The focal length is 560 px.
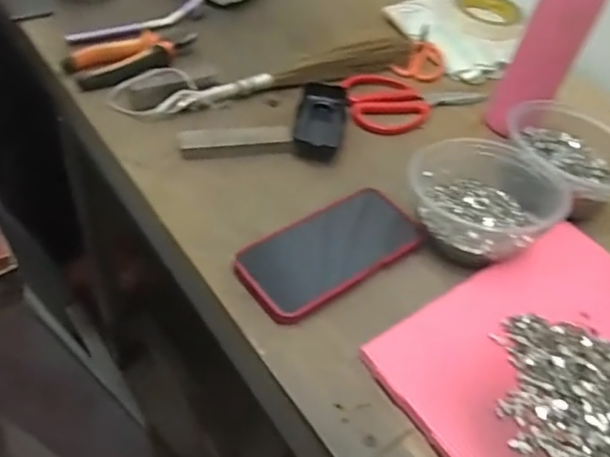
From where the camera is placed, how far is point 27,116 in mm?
896

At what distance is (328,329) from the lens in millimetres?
447

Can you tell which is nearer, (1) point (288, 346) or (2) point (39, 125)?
(1) point (288, 346)

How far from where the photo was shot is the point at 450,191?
534 millimetres

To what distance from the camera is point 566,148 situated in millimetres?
599

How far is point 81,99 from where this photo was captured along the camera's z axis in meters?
0.592

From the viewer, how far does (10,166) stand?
90.4 centimetres

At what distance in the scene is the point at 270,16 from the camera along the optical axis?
776 mm

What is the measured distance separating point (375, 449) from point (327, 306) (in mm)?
120

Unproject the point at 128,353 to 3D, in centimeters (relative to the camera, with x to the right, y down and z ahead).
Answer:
(-32.7, 23.1, 103.8)

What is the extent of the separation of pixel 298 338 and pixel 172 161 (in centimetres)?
22.7

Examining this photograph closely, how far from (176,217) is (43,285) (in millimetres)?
597

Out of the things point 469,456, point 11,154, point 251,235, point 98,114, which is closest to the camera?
point 469,456

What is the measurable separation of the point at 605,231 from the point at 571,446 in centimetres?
26.0

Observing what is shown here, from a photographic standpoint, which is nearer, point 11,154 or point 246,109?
point 246,109

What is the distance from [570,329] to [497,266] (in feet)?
0.252

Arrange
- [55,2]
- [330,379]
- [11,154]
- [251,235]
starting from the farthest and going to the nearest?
1. [11,154]
2. [55,2]
3. [251,235]
4. [330,379]

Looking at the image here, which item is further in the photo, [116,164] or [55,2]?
[55,2]

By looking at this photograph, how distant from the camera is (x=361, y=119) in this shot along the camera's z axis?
2.069 feet

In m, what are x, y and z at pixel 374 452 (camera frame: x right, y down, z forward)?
(0.047, 0.153, 0.384)

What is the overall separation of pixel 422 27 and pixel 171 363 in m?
0.706

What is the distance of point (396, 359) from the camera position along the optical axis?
1.369ft

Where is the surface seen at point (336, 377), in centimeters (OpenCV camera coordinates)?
(2.4, 11.1, 42.0)
